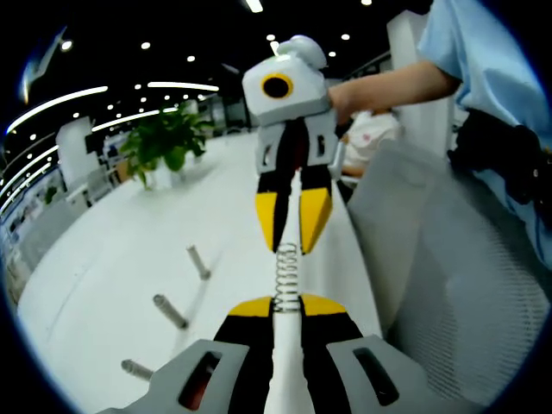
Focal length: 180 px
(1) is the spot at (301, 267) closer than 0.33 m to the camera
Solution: Yes.
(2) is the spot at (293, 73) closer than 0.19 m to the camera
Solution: Yes.
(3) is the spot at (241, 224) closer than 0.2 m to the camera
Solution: No.
